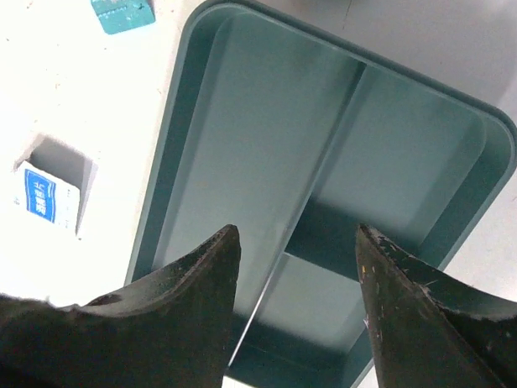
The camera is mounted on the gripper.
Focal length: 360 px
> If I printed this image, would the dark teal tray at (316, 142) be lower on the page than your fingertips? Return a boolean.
False.
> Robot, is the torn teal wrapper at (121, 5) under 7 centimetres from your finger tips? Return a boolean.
false
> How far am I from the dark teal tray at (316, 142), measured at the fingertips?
Distance is 61 millimetres.
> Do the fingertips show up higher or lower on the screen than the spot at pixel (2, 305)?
In the picture, the fingertips appear higher than the spot at pixel (2, 305).
